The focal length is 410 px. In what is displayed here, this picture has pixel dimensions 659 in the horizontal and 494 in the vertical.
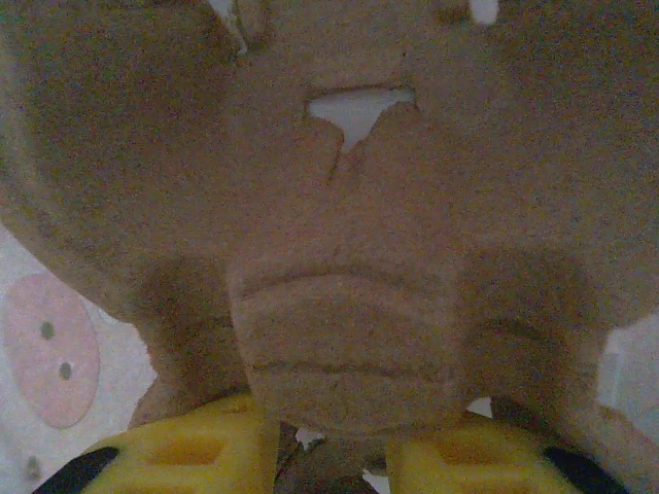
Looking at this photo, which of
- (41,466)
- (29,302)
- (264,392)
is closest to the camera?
(264,392)

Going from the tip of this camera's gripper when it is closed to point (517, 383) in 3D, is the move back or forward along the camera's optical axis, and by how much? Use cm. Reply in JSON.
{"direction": "back", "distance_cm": 2.0}

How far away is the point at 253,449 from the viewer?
0.066 meters

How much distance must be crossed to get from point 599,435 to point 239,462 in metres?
0.057

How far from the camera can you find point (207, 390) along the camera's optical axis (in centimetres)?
8.1

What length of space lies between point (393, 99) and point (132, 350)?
0.336ft

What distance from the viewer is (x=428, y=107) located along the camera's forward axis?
83 mm

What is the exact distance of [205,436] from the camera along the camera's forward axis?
7.0 centimetres

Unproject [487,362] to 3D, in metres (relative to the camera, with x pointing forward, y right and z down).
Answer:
(0.074, 0.029, 0.021)

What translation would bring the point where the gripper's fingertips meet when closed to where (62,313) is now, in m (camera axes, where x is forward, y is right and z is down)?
(0.024, -0.078, -0.017)

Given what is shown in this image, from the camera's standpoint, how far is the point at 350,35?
0.269 feet

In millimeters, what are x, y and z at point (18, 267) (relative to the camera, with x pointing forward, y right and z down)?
(112, -86, 5)

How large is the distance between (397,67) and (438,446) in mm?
72

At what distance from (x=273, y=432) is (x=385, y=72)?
0.251 ft

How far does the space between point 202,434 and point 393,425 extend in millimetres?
33

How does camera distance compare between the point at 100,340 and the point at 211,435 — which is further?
the point at 100,340

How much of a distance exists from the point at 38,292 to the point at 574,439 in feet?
0.439

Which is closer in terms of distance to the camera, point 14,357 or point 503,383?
point 503,383

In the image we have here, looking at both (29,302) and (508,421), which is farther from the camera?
(29,302)

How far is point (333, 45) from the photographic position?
0.271 ft

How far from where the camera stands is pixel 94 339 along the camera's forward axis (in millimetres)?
121

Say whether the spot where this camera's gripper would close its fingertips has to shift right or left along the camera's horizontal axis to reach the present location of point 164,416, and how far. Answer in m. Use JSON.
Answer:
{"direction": "left", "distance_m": 0.031}

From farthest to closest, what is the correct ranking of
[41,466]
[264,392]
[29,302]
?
[41,466] → [29,302] → [264,392]

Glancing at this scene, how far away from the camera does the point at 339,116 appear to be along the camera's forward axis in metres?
0.087

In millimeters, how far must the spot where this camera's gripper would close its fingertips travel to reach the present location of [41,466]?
126

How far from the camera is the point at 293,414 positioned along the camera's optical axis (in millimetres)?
66

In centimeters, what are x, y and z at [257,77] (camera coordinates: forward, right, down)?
(8.4, -1.5, -3.6)
